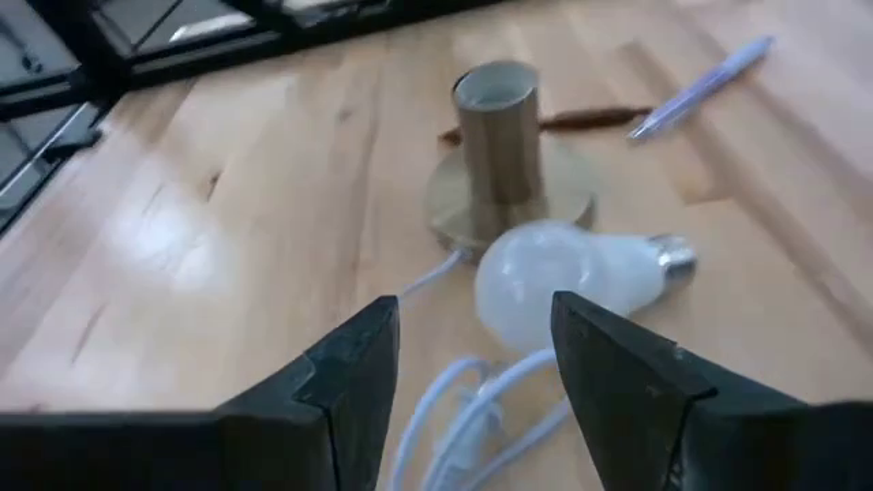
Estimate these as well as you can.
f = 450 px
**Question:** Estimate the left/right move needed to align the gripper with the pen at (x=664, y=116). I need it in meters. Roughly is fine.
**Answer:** About 0.14 m right.

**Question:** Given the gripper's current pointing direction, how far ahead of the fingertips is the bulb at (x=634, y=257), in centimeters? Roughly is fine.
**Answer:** 8 cm in the pointing direction.

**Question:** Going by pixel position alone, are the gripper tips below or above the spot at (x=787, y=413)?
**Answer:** The gripper tips appear above the spot at (x=787, y=413) in the image.

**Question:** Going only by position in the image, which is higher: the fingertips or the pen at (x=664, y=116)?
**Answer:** The pen at (x=664, y=116) is higher in the image.

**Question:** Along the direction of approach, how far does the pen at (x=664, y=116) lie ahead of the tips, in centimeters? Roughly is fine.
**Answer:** Approx. 21 cm.

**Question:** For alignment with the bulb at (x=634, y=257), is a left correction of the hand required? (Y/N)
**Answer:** N

